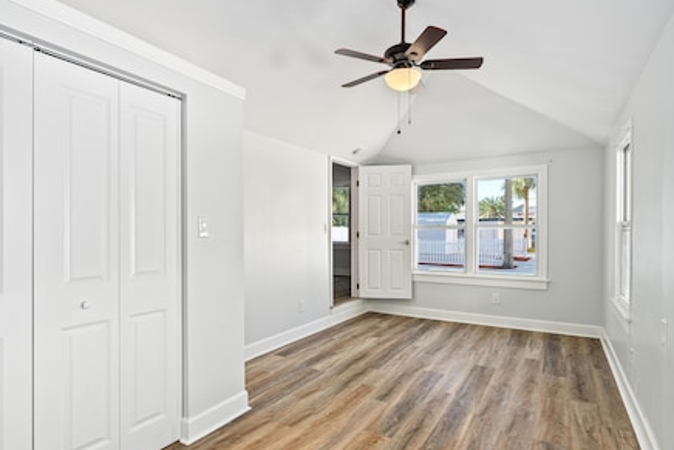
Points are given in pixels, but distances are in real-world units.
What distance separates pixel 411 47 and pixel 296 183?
7.76 feet

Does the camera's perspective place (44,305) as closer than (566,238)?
Yes

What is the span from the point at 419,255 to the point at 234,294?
3.60 m

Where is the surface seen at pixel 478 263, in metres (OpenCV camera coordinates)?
(1.90, 0.53, 5.22)

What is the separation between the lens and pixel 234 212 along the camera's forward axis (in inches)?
107

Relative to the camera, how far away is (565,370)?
11.4 ft

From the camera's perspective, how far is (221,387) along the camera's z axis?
2581mm

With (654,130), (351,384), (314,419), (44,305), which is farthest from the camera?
(351,384)

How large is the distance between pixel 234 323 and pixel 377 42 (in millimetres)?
2557

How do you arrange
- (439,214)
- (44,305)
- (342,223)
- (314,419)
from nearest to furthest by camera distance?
1. (44,305)
2. (314,419)
3. (439,214)
4. (342,223)

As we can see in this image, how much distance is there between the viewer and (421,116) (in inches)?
191

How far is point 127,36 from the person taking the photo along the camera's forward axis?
2.05 meters

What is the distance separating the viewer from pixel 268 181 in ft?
13.4

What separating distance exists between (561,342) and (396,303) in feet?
7.01

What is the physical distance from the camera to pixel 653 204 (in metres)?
2.22

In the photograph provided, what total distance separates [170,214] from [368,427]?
1.83 metres

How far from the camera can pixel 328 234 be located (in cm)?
508

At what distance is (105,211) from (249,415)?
166 centimetres

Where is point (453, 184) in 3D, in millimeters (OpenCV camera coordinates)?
(1632, -557, 5457)

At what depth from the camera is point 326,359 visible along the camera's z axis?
148 inches

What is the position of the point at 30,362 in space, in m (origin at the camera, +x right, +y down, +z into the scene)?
(-1.37, 0.62, 1.68)

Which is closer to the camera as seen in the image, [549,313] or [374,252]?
[549,313]

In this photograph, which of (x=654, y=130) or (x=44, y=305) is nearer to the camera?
(x=44, y=305)
